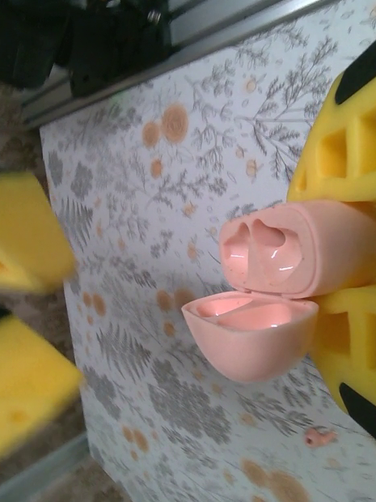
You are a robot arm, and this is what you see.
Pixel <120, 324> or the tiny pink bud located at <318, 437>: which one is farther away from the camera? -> Of the two, pixel <120, 324> and the tiny pink bud located at <318, 437>, the farther is pixel <120, 324>.
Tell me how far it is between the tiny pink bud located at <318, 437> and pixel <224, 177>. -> Going straight from the tiny pink bud located at <318, 437> to pixel <224, 177> covers 24.8 cm.
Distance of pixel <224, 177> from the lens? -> Seen from the camera, pixel <224, 177> lies at a depth of 30.1 cm.
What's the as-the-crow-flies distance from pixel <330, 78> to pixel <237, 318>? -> Pixel <330, 78> and pixel <237, 318> are 22.1 cm apart.
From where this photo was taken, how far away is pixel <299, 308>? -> The camera is separated from pixel <299, 308> by 6.3 cm.
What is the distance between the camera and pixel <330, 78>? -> The photo places pixel <330, 78> at a depth of 22.0 cm.
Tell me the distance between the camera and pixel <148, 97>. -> As far as I can tell, pixel <148, 97> is 35.1 cm from the camera.
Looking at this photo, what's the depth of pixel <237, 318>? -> Pixel <237, 318> sits 7.2 cm from the camera.
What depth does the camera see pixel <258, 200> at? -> As far as I can tell, pixel <258, 200> is 28.0 cm from the camera.
